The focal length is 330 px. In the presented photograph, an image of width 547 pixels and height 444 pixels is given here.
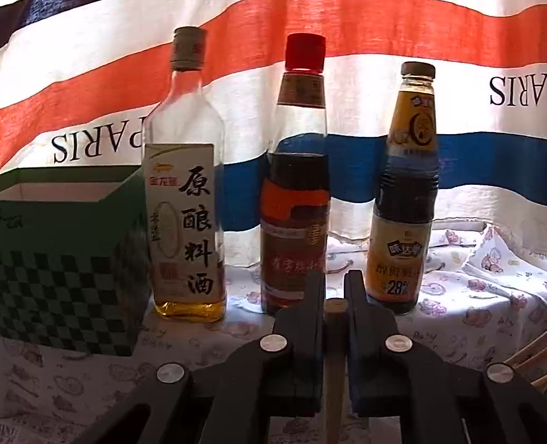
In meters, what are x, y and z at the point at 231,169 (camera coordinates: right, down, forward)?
(-0.038, -0.046, 0.291)

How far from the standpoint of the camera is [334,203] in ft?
1.08

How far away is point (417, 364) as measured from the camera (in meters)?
0.07

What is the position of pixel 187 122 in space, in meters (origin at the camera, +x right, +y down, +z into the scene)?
(-0.070, -0.077, 0.248)

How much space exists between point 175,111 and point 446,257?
37.5 centimetres

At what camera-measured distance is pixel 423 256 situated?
292 mm

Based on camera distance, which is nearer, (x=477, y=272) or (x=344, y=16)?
(x=344, y=16)

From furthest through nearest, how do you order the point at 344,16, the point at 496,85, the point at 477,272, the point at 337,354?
the point at 477,272 → the point at 496,85 → the point at 344,16 → the point at 337,354

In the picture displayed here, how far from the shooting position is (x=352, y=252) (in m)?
0.40

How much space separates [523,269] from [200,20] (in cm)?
52.1

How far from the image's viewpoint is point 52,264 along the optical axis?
0.21 metres

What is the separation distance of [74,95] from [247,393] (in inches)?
12.71

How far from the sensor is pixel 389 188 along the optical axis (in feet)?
0.92

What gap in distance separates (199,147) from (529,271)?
1.496 ft

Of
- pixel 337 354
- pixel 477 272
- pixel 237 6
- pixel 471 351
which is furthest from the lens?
pixel 477 272

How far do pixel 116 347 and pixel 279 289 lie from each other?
0.513ft

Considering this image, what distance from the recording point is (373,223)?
30.6 centimetres

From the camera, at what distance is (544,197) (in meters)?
0.24

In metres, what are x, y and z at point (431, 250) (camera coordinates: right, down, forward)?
(0.213, 0.042, 0.412)

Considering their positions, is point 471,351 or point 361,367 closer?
point 361,367

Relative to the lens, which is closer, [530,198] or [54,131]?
[530,198]

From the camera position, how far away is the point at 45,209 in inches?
7.66

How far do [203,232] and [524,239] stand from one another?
31.1 centimetres
